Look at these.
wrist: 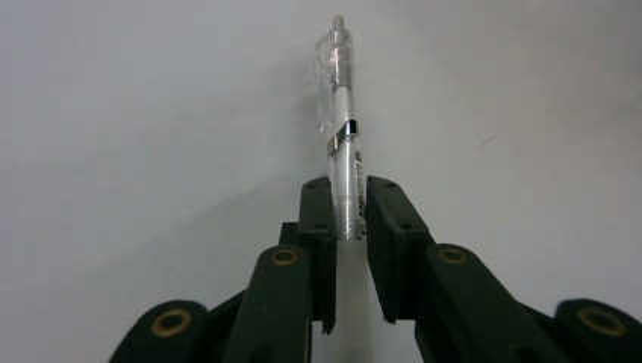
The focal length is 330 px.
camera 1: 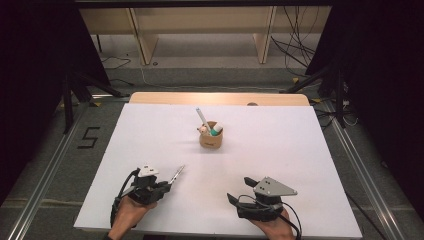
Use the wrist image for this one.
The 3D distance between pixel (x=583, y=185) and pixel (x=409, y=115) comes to 3 inches.
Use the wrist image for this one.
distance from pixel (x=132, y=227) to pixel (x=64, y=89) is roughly 3 inches
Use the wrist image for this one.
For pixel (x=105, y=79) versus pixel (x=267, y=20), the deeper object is pixel (x=267, y=20).
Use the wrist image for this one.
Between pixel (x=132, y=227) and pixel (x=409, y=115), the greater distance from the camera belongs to pixel (x=409, y=115).
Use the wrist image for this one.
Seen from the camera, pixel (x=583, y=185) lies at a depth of 6 inches.
